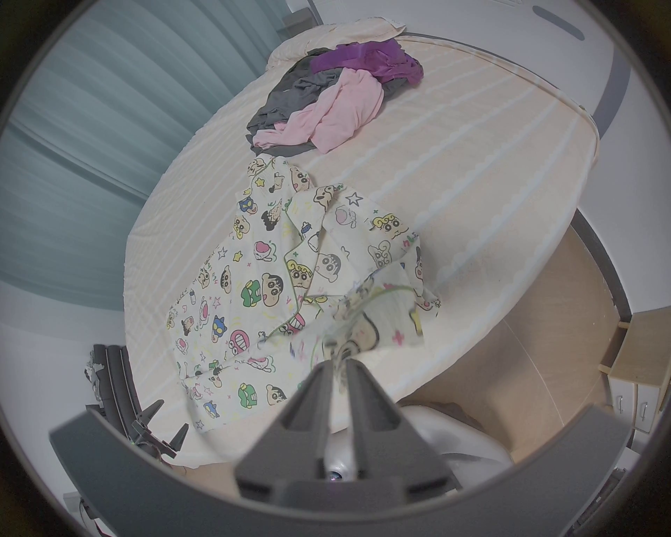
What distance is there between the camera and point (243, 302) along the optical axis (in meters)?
0.306

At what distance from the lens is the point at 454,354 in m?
0.191

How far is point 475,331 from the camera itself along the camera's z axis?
18.7 cm

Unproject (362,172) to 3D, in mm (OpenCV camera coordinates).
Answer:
(49, -164, 287)

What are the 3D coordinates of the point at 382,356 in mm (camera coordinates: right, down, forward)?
(61, 112, 215)

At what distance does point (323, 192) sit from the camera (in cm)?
26.2

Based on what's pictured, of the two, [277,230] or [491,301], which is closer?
[491,301]

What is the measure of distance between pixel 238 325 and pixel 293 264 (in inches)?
6.27

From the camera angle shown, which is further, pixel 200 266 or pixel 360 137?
pixel 200 266

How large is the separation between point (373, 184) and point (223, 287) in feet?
1.127

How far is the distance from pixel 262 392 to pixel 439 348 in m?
0.273

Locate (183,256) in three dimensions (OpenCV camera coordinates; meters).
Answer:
(-0.438, -0.035, 0.429)

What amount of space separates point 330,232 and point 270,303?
145 millimetres

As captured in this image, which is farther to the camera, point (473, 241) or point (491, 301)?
point (473, 241)

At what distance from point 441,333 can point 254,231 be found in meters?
0.346

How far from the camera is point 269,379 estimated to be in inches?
9.81

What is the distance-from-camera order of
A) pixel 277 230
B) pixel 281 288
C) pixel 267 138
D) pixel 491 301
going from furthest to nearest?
1. pixel 267 138
2. pixel 277 230
3. pixel 281 288
4. pixel 491 301

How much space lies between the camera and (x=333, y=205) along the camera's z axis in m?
0.277

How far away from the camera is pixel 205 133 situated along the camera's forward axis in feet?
2.147

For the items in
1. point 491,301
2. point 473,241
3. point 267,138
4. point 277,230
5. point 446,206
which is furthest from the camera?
point 267,138

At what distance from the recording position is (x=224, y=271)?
33.9 centimetres

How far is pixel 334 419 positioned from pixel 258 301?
0.737 ft

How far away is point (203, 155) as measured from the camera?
1.862ft
